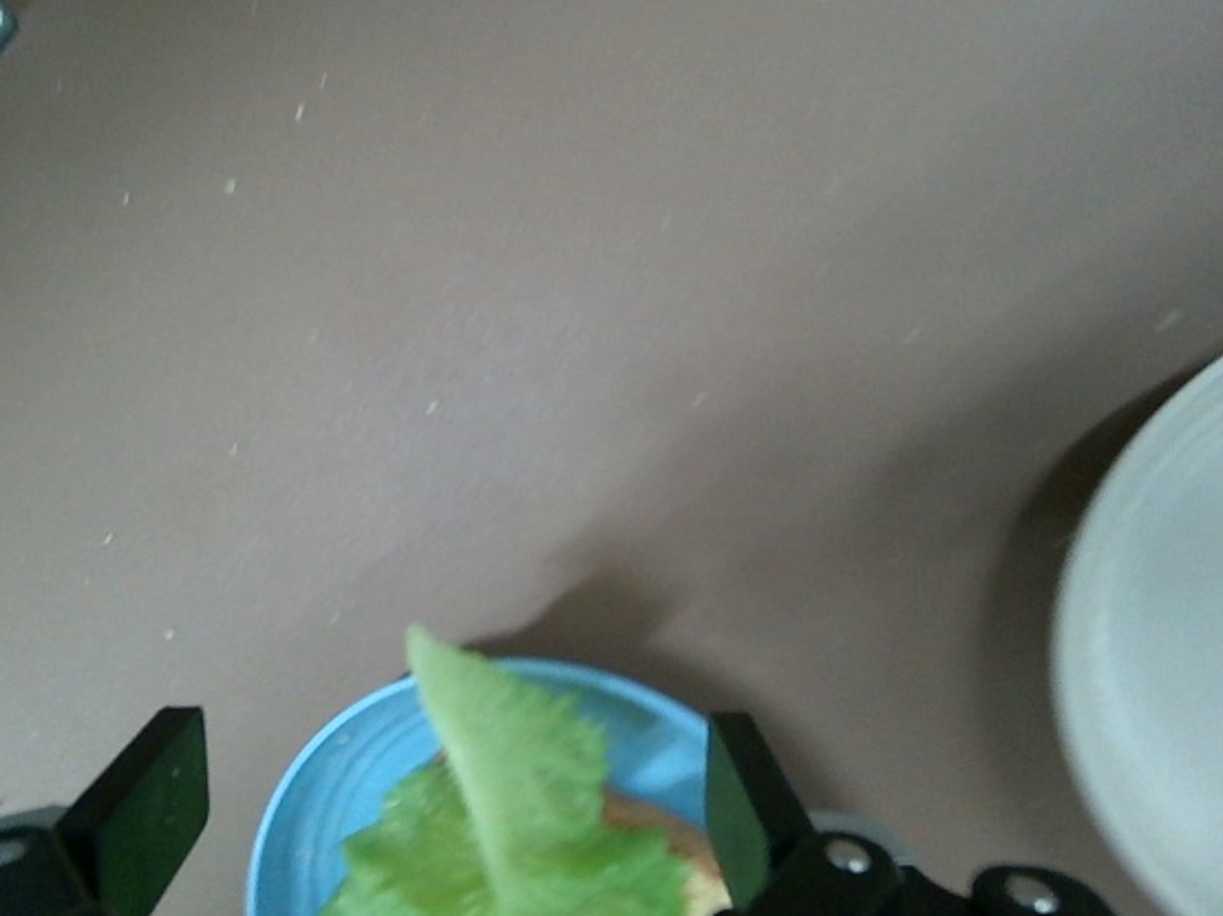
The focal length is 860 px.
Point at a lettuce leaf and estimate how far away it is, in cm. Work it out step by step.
Position in the image: (488, 848)
Edges: (391, 792), (682, 882)
Apparent size = √((682 - 391)² + (882 - 792)²) = 305 px
Physical size ≈ 9.6 cm
Distance = focal length × physical size / apparent size = 860 × 9.6 / 305 = 27.1 cm
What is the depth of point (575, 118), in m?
0.27
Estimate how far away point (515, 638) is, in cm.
28.9
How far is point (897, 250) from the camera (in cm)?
25.0
